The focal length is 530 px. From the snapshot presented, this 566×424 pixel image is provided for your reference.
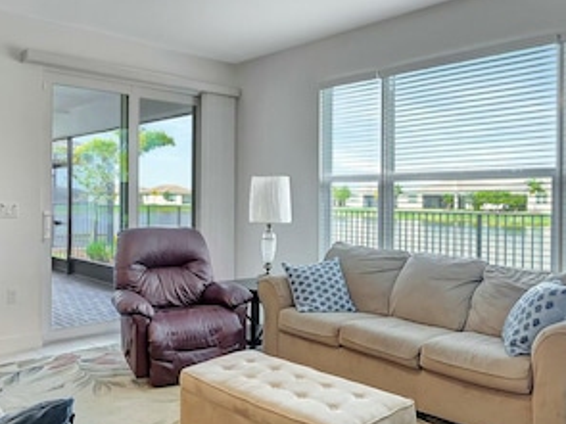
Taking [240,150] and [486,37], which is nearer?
[486,37]

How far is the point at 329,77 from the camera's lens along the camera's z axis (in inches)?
191

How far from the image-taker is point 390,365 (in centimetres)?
313

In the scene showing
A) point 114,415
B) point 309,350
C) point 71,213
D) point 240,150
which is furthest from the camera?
point 240,150

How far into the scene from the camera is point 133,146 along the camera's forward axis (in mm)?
4891

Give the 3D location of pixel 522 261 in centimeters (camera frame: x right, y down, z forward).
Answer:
(159, 34, 376)

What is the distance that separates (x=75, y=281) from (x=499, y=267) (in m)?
3.49

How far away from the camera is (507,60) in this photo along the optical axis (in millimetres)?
3838

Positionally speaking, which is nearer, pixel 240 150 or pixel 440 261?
pixel 440 261

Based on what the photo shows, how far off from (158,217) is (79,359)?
1.72 meters

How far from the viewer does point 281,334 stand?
3686 millimetres

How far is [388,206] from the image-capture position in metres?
4.47

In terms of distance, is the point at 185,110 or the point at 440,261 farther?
the point at 185,110

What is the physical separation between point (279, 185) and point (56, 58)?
2.08 metres

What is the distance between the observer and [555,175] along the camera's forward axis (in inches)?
142

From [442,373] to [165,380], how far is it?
1.68 meters

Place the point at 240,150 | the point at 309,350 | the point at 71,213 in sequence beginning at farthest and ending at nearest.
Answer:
the point at 240,150 > the point at 71,213 > the point at 309,350

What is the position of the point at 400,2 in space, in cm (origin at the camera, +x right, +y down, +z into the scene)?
(84, -155, 404)

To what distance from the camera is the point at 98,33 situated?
4.52 meters

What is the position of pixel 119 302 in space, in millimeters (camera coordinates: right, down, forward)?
(-1110, 608, 3452)

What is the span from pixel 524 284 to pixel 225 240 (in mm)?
3165

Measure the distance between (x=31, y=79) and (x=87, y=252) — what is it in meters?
1.63

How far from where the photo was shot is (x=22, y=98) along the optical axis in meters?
4.06
